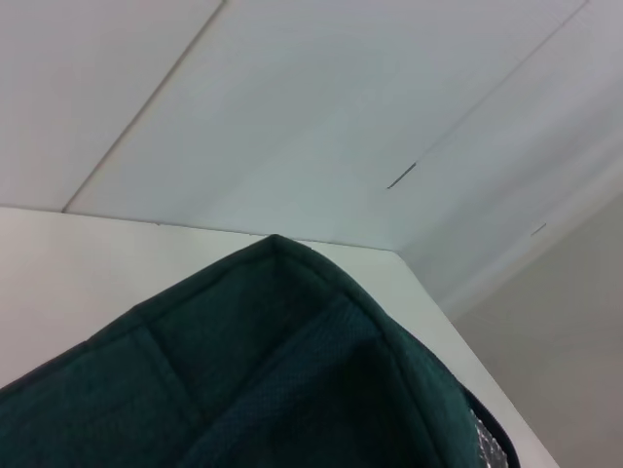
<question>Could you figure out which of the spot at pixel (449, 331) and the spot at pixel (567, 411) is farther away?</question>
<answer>the spot at pixel (567, 411)</answer>
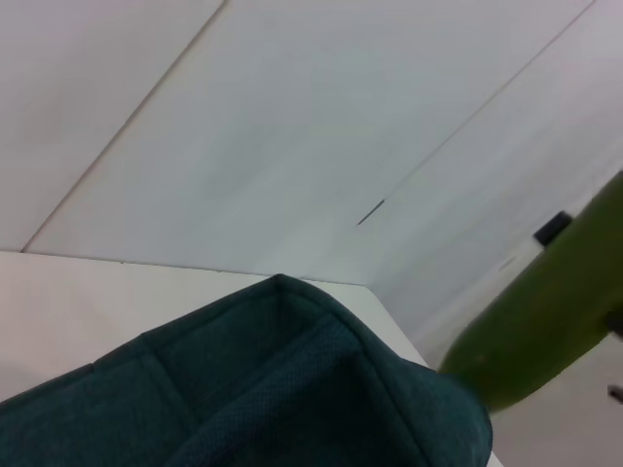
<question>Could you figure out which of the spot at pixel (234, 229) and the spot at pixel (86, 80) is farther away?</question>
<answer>the spot at pixel (234, 229)</answer>
